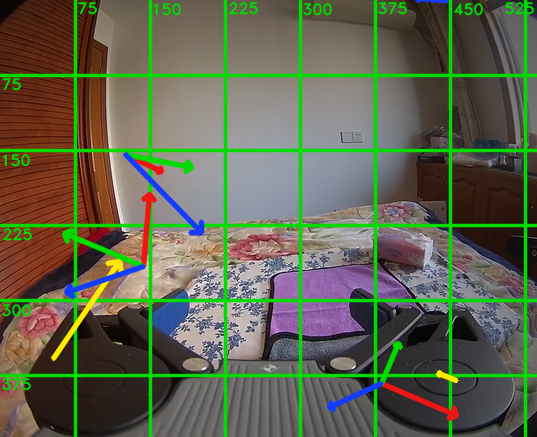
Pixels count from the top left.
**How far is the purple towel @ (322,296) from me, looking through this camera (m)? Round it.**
0.51

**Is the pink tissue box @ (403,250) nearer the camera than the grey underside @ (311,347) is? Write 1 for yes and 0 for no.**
0

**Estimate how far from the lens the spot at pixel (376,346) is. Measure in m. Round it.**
0.07

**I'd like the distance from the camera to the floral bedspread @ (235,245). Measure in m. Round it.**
0.96

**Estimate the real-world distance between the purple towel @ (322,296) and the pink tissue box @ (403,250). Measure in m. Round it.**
0.27

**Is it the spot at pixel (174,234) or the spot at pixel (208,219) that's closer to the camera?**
spot at pixel (174,234)

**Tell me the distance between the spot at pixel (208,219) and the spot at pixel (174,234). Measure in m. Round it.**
0.83

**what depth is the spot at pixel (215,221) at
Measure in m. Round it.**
1.96

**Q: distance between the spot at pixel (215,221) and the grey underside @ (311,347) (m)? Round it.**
1.72

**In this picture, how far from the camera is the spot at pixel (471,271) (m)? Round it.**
0.53

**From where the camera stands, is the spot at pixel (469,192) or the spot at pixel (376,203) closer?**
spot at pixel (469,192)

